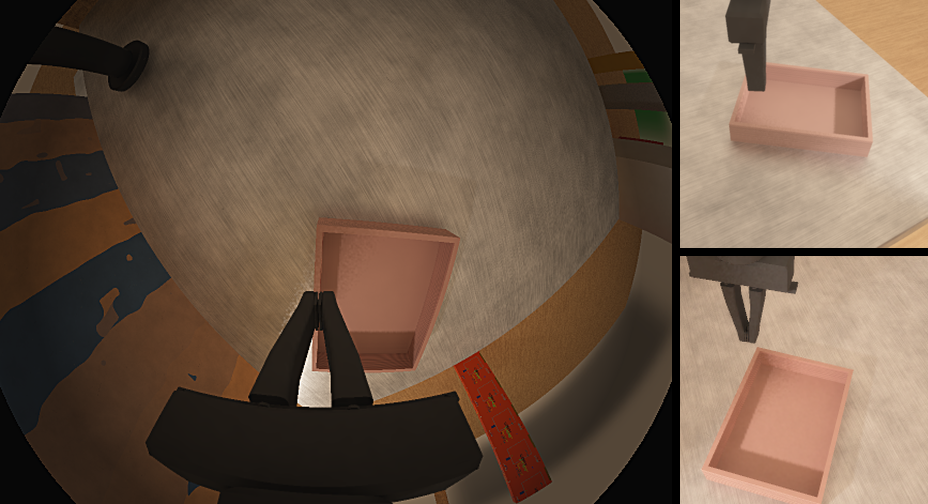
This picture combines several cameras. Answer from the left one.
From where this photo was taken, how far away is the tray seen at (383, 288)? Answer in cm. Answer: 29.1
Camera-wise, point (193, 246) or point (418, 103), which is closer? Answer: point (418, 103)
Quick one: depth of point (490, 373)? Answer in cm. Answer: 110.8
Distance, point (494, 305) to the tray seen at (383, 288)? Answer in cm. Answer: 21.7
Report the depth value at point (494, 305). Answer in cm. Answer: 31.3
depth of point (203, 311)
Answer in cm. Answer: 30.9
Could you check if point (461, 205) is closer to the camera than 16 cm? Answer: no
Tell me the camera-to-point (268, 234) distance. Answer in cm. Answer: 26.6
